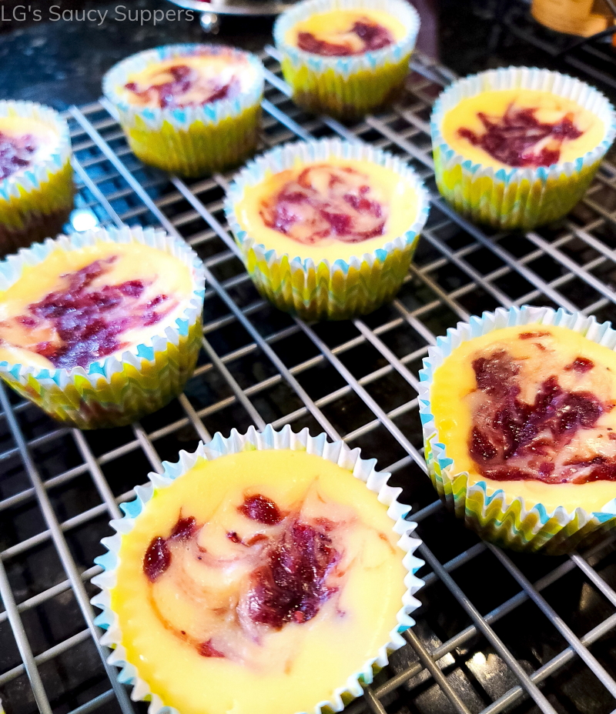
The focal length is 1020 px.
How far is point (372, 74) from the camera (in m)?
0.405
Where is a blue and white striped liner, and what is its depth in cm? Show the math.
Location: (313, 155)
Opposite edges: (228, 191), (428, 200)
Span in pixels = √((428 − 228)² + (200 − 191)²) = 200 px
Physical span ≈ 7.1 cm
Depth = focal length × physical span / span in pixels = 1020 × 7.1 / 200 = 36.2 cm
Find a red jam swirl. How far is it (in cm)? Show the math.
Location: (272, 571)
Opposite edges: (145, 575), (338, 562)
Span in pixels = √((338 − 145)² + (575 − 562)²) = 193 px
Physical span ≈ 5.0 cm
Depth = focal length × physical span / span in pixels = 1020 × 5.0 / 193 = 26.4 cm
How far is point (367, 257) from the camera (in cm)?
32.7
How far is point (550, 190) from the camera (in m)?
0.351
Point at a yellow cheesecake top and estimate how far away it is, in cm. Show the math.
Location: (329, 209)
Opposite edges: (236, 215), (416, 203)
Span in pixels = √((416 − 236)² + (215 − 203)²) = 180 px
Physical span ≈ 6.2 cm
Depth = focal length × physical span / span in pixels = 1020 × 6.2 / 180 = 35.1 cm
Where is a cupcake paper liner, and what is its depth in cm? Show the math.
Location: (325, 276)
Opposite edges: (260, 156), (376, 308)
Span in pixels = √((376 − 260)² + (308 − 156)²) = 191 px
Physical span ≈ 6.3 cm
Depth = focal length × physical span / span in pixels = 1020 × 6.3 / 191 = 33.6 cm
